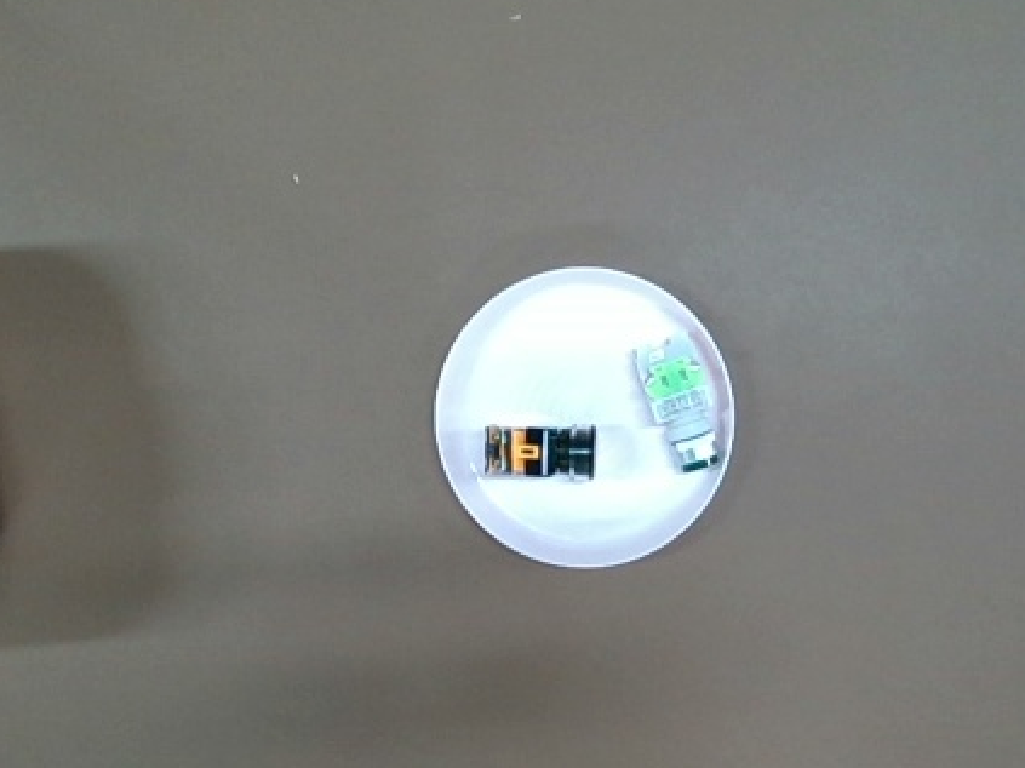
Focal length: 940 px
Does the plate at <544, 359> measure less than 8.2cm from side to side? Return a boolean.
false

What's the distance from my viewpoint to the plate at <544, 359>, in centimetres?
About 58.7cm.

